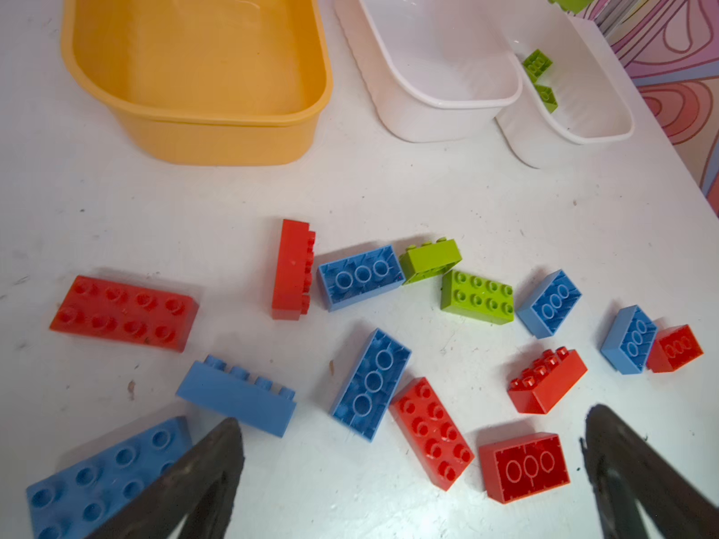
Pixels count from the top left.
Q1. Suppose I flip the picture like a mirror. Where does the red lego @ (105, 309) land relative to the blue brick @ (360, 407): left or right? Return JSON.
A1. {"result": "right"}

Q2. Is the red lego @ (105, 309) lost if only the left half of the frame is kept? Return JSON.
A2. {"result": "no"}

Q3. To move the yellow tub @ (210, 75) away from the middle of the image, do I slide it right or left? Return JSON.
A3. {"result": "left"}

